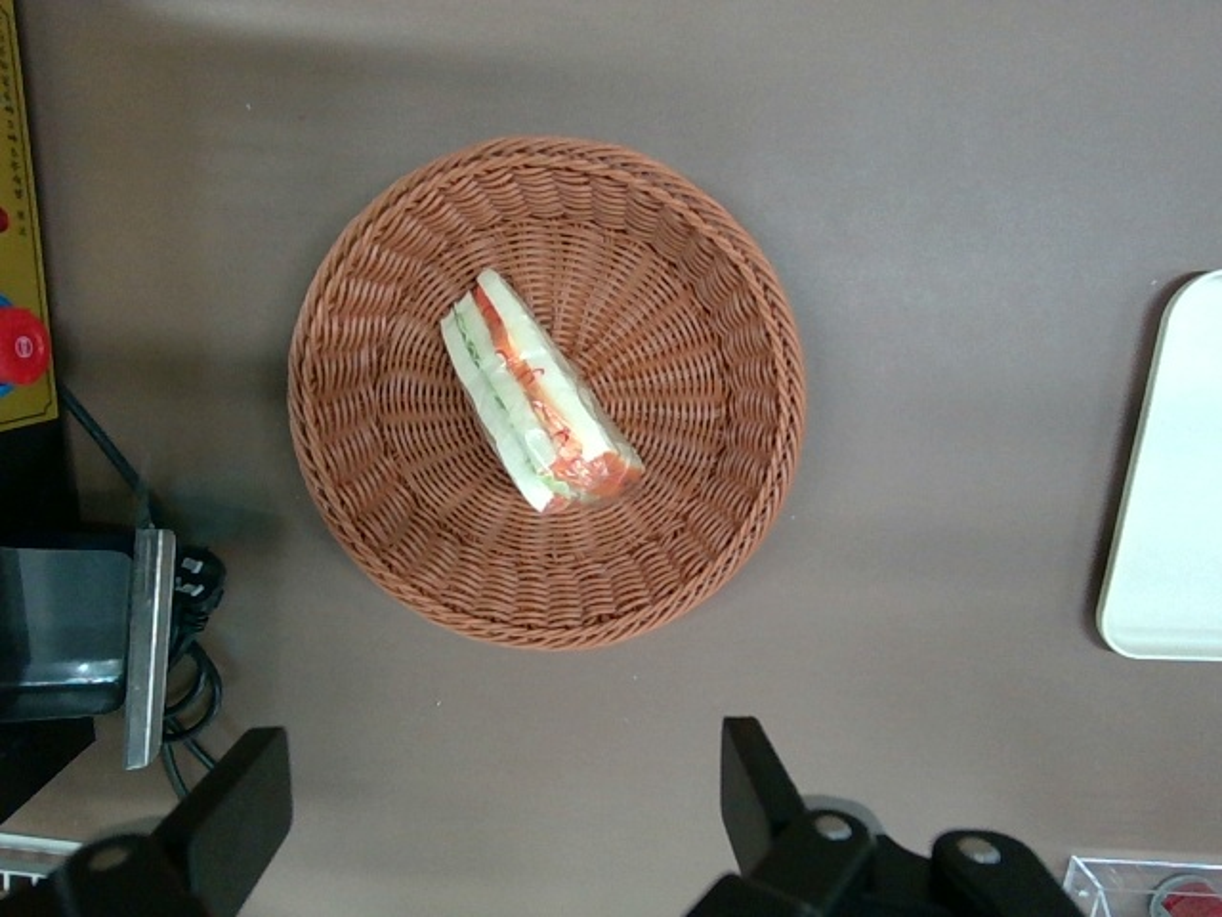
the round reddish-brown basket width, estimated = 11.6 inches
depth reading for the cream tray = 19.8 inches
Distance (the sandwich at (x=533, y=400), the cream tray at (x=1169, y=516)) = 17.5 inches
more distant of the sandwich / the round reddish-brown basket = the round reddish-brown basket
